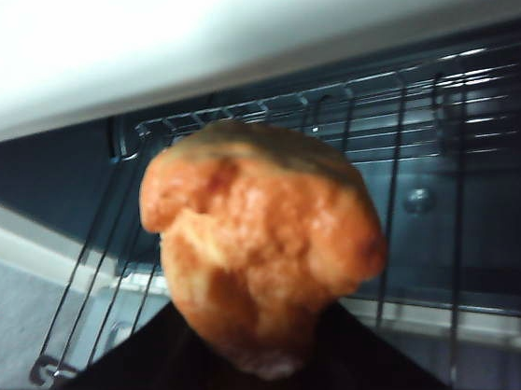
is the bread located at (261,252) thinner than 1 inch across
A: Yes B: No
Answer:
B
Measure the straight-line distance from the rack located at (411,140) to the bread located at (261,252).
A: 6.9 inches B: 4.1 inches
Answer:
A
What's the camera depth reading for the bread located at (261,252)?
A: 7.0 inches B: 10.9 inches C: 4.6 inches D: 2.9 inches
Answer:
D
